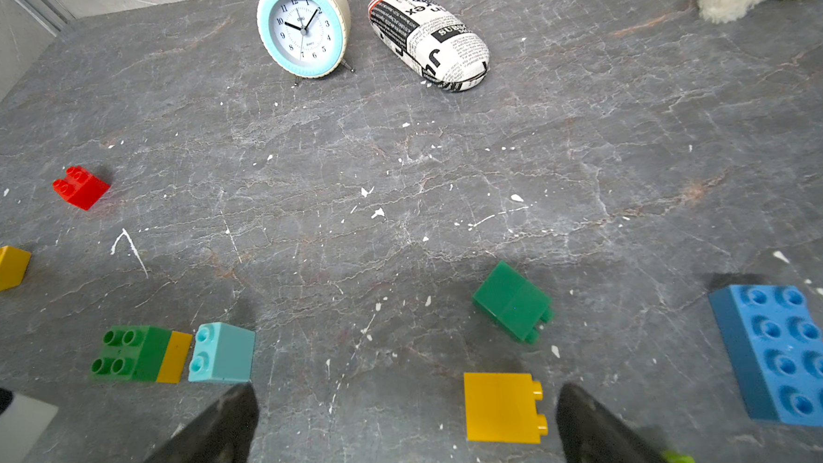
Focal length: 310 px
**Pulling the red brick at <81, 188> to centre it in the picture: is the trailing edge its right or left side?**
left

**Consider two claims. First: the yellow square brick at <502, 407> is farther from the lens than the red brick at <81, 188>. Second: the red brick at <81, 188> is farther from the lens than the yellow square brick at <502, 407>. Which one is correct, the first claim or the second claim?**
the second claim

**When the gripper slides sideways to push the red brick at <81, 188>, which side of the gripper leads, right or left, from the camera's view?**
left

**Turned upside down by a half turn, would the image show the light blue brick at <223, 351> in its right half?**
yes

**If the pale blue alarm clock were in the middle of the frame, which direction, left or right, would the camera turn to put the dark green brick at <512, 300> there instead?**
right

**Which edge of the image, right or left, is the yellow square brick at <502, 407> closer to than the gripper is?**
right

